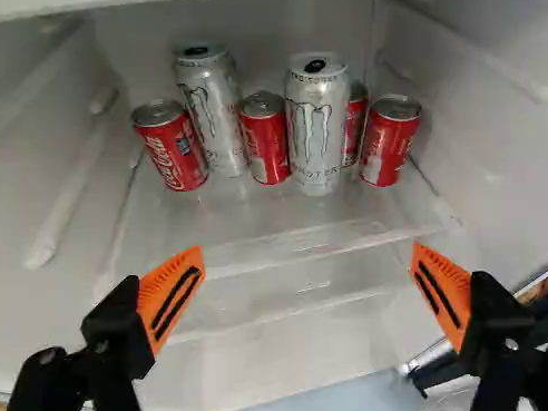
What depth would a depth sensor at the camera report for the surface at (346, 351)?
A. 556 mm B. 947 mm C. 327 mm D. 192 mm
=> A
Please report the distance between the lens and the surface at (424, 95).
A. 539 mm B. 1708 mm C. 303 mm D. 959 mm
=> C
Not the pixel distance, the real one: how far is the surface at (540, 313) from the surface at (167, 385)?
A. 887 mm B. 464 mm
=> B
Tell me how far it is between the surface at (77, 60) and the surface at (346, 351).
A. 645 mm B. 1138 mm
=> A
Find the depth of the surface at (77, 60).
A. 168 mm B. 302 mm C. 94 mm
=> B
